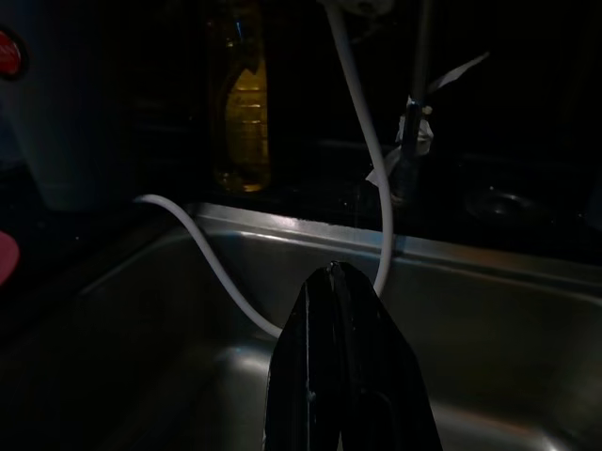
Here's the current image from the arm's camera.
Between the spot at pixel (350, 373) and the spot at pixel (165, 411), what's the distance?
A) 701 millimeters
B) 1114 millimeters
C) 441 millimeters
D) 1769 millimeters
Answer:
C
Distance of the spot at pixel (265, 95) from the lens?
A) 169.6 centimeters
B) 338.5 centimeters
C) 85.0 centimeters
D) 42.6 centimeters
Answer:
D
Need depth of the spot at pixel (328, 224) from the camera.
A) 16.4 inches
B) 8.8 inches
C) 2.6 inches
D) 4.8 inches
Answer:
A
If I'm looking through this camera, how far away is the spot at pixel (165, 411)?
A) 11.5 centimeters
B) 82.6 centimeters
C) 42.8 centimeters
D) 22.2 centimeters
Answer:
C
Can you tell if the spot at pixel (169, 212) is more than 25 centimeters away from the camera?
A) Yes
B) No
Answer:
A
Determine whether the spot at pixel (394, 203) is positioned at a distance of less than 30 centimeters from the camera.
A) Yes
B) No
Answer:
B
